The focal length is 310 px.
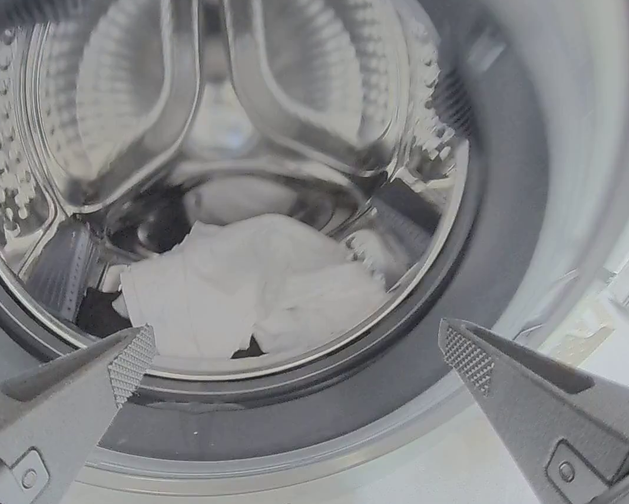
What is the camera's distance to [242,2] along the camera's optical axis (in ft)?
0.760

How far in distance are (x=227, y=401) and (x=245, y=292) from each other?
0.409 ft

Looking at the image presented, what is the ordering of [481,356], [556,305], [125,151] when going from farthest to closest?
[125,151], [556,305], [481,356]

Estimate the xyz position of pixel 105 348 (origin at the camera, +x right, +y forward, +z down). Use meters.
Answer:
(-0.061, 0.081, 0.032)

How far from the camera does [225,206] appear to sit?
0.411 m

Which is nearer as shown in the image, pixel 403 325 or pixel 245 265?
pixel 403 325

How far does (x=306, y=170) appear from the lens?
0.408 metres

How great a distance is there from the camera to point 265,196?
41.9 centimetres

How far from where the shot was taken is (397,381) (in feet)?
0.740

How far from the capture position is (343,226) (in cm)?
49.2

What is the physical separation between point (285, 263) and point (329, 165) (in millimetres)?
144

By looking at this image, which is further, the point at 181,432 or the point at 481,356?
the point at 181,432

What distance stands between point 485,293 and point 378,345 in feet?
0.348

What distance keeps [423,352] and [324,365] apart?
9.0 cm

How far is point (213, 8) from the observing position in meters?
0.222

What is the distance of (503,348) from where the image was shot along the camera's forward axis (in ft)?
0.254

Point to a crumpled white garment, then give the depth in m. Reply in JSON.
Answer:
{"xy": [243, 297], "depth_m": 0.344}

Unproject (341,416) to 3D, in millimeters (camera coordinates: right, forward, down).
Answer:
(22, 234, 128)
